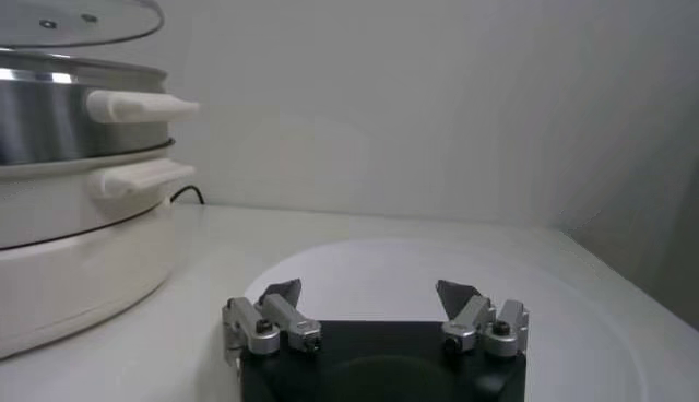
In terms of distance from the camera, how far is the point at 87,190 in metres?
0.279

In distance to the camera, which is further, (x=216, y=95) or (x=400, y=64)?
(x=216, y=95)

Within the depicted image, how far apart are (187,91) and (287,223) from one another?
0.298 metres

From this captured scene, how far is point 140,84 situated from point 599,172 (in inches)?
25.86

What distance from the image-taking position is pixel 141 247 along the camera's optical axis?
1.102 feet

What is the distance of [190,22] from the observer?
1.970ft

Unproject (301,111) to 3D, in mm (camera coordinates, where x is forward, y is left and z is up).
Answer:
(606, 87, 153)

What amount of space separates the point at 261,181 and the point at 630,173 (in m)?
0.626

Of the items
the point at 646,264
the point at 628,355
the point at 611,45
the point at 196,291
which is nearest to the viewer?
the point at 628,355

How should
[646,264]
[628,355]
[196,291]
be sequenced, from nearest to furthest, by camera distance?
[628,355] → [196,291] → [646,264]

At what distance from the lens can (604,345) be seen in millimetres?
279

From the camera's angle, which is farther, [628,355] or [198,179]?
[198,179]

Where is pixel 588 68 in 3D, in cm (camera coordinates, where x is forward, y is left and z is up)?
(54.3, -35.9, 20.6)

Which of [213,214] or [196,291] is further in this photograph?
[213,214]

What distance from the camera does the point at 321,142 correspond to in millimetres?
616

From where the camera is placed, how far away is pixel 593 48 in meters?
0.534

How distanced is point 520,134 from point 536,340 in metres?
0.370

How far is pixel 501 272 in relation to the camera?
0.406m

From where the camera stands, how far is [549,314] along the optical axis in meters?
0.336

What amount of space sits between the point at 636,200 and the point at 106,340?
75.6cm

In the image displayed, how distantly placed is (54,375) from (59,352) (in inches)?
1.10

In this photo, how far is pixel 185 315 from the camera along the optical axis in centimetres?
34.1

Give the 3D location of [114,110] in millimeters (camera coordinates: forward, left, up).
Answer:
(267, 180, 69)
